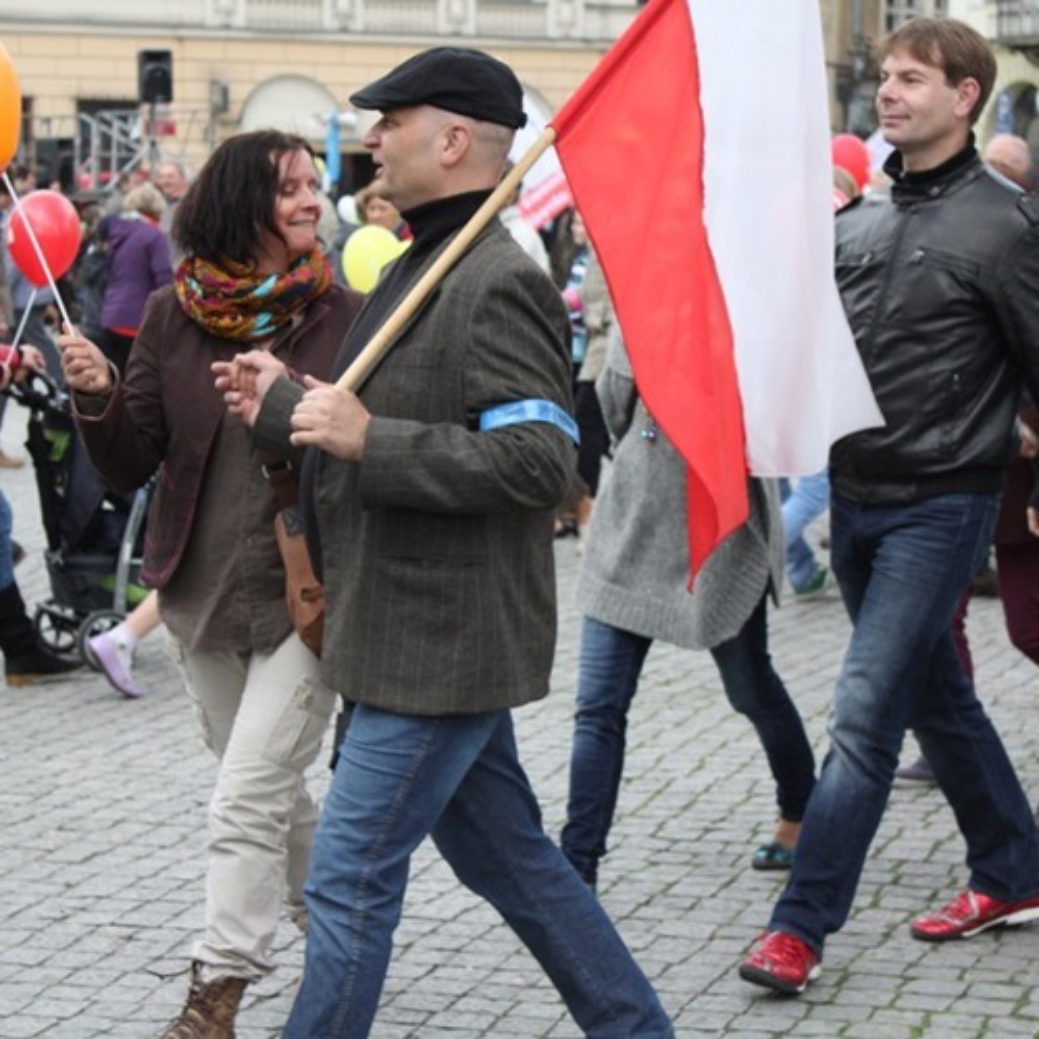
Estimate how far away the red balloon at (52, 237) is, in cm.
896.9
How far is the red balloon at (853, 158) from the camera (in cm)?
1302.3
